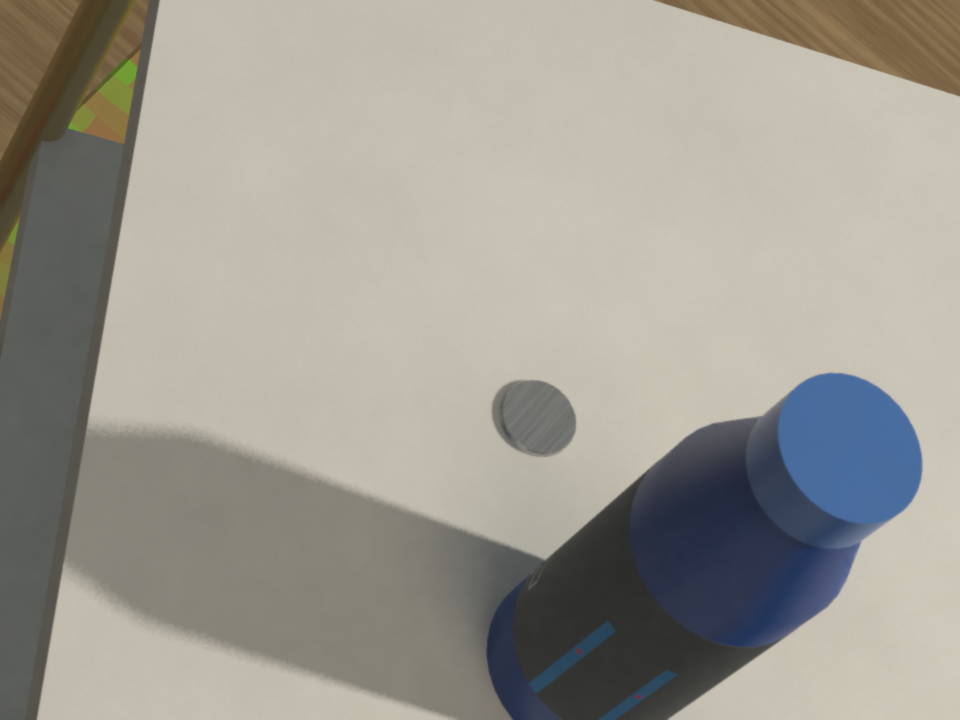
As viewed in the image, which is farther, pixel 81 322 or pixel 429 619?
pixel 81 322

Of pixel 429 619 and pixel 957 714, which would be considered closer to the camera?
pixel 429 619

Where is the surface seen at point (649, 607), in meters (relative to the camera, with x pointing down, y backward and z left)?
(0.048, -0.558, -0.033)

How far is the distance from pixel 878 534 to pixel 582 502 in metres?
0.08

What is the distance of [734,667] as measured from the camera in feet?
1.88

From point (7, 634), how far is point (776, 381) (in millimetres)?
206

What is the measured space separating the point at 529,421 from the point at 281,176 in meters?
0.08

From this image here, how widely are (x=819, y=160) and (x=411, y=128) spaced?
0.11 meters

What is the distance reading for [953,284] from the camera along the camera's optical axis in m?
0.71

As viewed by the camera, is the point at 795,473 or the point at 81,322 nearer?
the point at 795,473

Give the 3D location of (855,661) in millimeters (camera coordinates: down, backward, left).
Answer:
(69, -657, -86)

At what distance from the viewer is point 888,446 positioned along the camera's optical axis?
1.731ft

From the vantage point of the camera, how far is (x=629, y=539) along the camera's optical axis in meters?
0.56

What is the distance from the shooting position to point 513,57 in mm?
691

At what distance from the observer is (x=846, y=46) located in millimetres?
2107

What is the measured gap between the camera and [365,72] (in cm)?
67.3

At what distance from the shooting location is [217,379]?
62.4 centimetres

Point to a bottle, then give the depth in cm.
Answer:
[706,558], 54.0 cm
